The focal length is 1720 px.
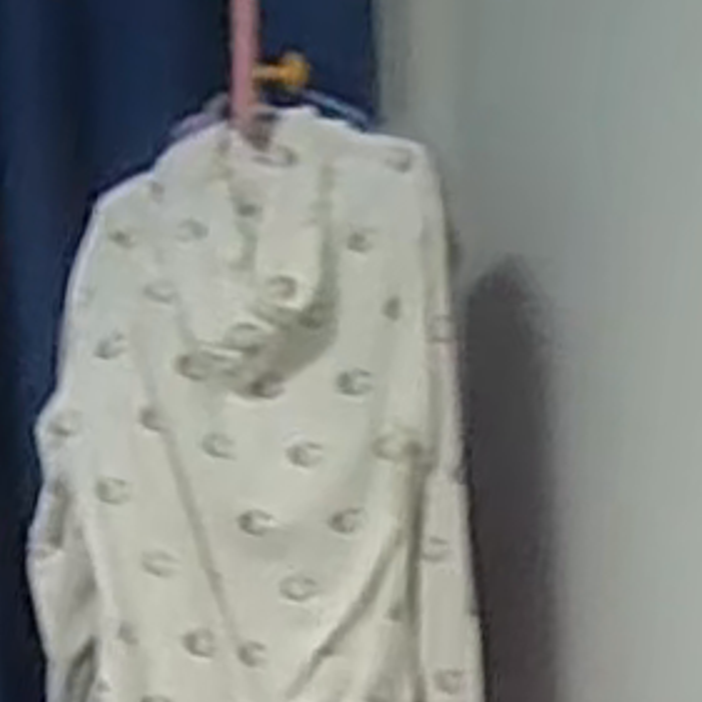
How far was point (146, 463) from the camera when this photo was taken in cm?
180.2

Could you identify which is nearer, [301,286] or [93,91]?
[301,286]

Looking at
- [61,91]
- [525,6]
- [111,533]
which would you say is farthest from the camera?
[525,6]

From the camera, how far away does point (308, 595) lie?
1813mm

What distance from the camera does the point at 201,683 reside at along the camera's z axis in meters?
1.78

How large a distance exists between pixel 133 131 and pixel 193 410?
1.680ft

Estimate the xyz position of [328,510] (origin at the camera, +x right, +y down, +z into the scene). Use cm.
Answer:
(-2.4, 16.9, 181.9)

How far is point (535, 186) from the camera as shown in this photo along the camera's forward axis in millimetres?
2478

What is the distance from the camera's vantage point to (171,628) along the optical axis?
177.5cm

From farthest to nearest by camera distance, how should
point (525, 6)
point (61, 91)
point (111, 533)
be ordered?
point (525, 6)
point (61, 91)
point (111, 533)

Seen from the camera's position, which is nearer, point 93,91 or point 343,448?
point 343,448

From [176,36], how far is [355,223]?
495mm

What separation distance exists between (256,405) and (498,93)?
821 mm

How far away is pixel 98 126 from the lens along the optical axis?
7.109 feet

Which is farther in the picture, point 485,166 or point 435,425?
point 485,166

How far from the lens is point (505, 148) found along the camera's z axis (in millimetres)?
2478

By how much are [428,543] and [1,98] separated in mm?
770

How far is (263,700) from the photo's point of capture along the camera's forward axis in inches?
71.05

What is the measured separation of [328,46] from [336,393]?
0.64 meters

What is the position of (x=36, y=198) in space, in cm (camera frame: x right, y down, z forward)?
(-39.3, -19.0, 215.6)

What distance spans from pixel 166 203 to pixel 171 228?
0.03 meters

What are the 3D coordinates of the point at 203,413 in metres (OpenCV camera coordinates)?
(-0.156, 0.066, 1.813)

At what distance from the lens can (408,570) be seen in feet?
6.12
